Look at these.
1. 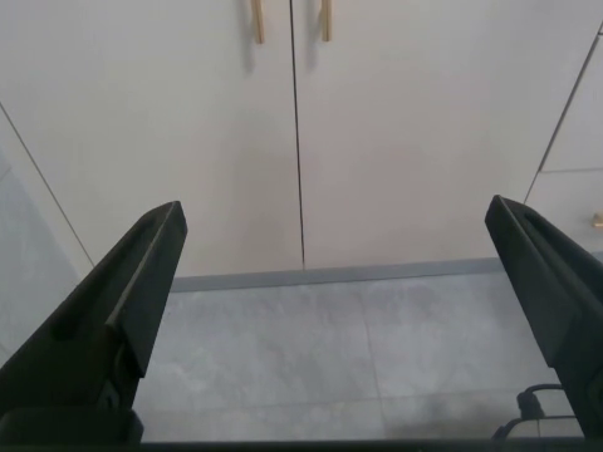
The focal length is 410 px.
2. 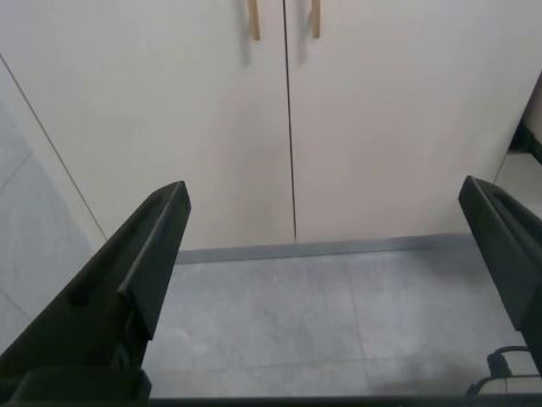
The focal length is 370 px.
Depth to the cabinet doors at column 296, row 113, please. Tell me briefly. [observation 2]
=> Estimated at 0.617 m.
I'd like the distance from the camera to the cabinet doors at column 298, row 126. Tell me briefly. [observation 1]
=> That's 0.618 m.
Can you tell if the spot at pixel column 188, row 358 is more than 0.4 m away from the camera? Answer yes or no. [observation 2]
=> yes
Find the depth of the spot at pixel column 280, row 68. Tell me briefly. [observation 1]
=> Looks like 0.555 m.
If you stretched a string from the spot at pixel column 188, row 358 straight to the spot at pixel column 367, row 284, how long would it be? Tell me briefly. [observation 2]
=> Close to 0.442 m.
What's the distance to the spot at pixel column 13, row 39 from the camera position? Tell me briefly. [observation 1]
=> 0.505 m.
